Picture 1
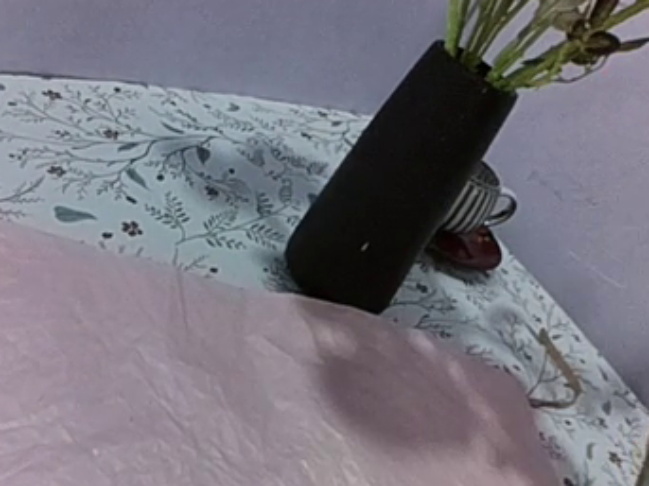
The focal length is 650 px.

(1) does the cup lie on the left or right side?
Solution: right
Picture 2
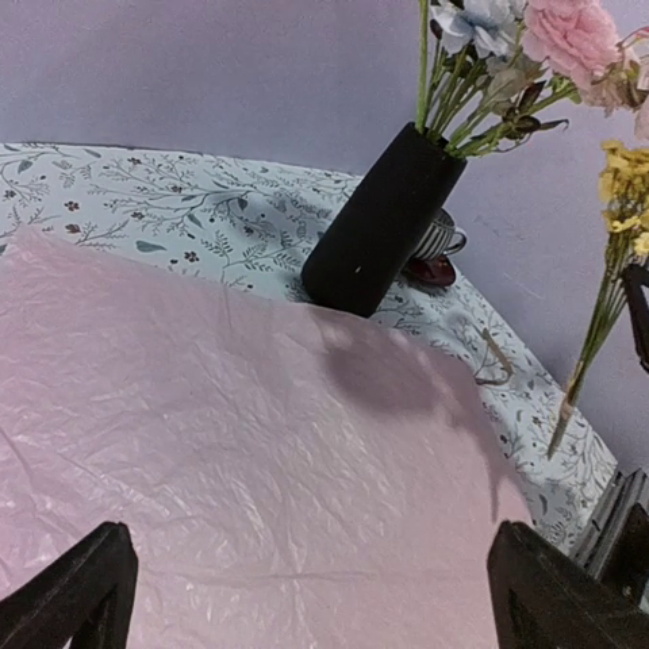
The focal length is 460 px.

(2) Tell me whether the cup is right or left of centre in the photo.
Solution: right
